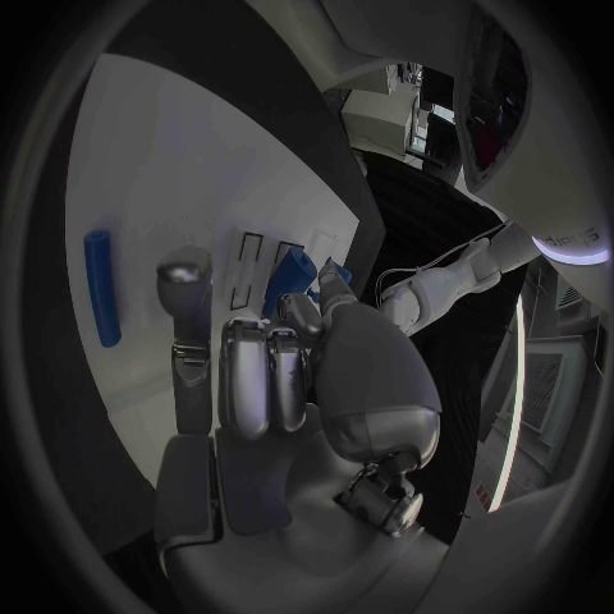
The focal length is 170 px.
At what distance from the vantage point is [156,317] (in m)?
0.096

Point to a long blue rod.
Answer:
(99, 288)

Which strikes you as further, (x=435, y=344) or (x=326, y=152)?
(x=435, y=344)

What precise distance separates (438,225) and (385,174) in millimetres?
532

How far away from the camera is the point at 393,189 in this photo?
1.155 meters

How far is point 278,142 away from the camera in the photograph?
11.8 cm

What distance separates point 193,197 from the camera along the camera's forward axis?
88 mm

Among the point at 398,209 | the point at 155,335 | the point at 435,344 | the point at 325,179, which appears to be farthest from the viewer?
the point at 398,209

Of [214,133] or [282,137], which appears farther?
[282,137]

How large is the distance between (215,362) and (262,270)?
0.092 metres

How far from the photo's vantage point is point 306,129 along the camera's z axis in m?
0.134

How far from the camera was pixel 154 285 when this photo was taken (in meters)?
0.087

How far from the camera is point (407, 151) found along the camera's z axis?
1048mm

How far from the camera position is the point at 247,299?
0.154m

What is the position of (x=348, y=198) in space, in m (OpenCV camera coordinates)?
(0.077, -0.143, 0.261)

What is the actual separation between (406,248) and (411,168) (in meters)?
0.555

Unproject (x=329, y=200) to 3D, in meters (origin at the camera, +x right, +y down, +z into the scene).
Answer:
(0.036, -0.115, 0.216)

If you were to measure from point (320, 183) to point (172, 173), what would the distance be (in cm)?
16.0
